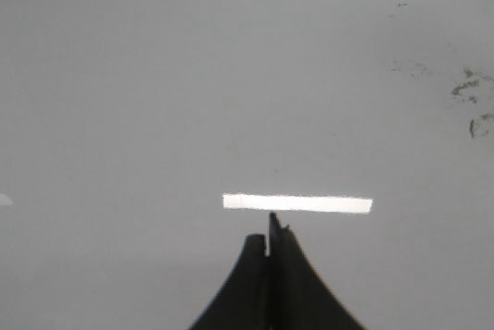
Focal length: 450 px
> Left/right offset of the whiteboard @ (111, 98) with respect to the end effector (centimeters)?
11.9 cm left
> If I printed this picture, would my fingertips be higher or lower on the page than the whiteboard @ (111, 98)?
lower
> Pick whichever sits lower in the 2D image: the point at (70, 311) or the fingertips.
the point at (70, 311)
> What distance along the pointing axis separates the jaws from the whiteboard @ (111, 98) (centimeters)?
24.1 cm
